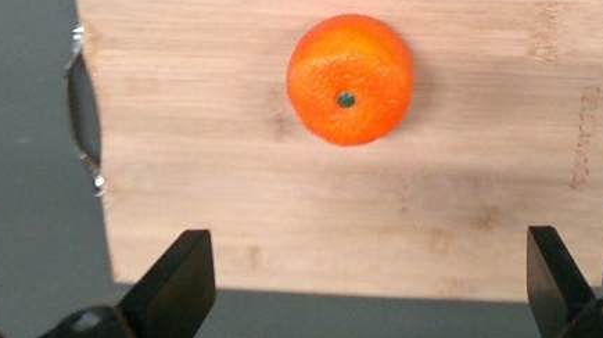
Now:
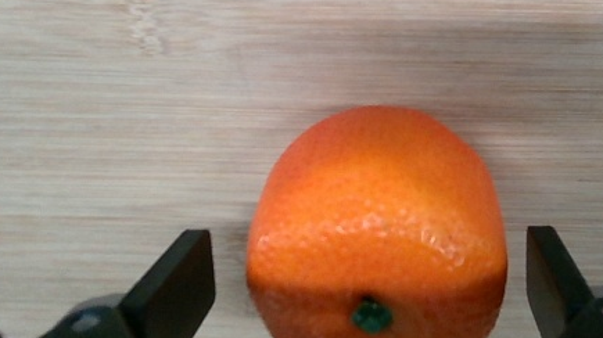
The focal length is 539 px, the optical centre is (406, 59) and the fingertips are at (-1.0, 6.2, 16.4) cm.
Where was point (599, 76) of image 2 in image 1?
[468, 4]
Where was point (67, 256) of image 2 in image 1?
[175, 103]
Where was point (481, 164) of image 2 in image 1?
[407, 49]
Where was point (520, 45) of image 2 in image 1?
out of view
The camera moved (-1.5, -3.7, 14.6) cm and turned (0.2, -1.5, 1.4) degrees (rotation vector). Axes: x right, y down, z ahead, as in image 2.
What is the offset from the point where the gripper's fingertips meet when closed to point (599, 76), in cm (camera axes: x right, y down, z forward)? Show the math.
In image 1: (468, 4)
Lens distortion: small
Without the rotation = (468, 4) rotated by (-0.2, 1.5, -1.4) degrees = (481, 4)
Parallax in x = 481 − 599 = -118 px
Pixels from centre = 481 − 406 = 75 px
Depth = (focal length × move right − pixels from centre × move ahead) / parallax = (539 × (-1.5) − 75 × 14.6) / (-118) = (-808.5 − 1095) / (-118) = -1903.5 / (-118) = 16.1 cm
Right of the camera = (x − centre x) × depth / focal length = (599 − 406) × 16.1 / 539 = 5.8 cm
Down from the camera = (y − centre y) × depth / focal length = (76 − 59) × 16.1 / 539 = 0.5 cm
Offset = (right, down, depth) − fingertips = (5.8, 0.5, 16.1) − (-1.0, 6.2, 16.4) = (6.8, -5.7, -0.3) cm
Would closing now pinch that exact spot? no
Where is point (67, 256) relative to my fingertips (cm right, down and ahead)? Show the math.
In image 1: (175, 103)
Lens distortion: small
Without the rotation = (175, 103) rotated by (-0.2, 1.5, -1.4) degrees = (193, 110)
Parallax in y = 110 − 256 = -146 px
Pixels from centre = 110 − 59 = 51 px
Depth = (focal length × move down − pixels from centre × move ahead) / parallax = (539 × (-3.7) − 51 × 14.6) / (-146) = (-1994.3 − 744.6) / (-146) = -2738.9 / (-146) = 18.8 cm
Right of the camera ≈ -12.0 cm
Down from the camera ≈ 7.0 cm
Offset = (right, down, depth) − fingertips = (-12.0, 7.0, 18.8) − (-1.0, 6.2, 16.4) = (-11.0, 0.8, 2.4) cm
Would closing now pinch that exact spot? no
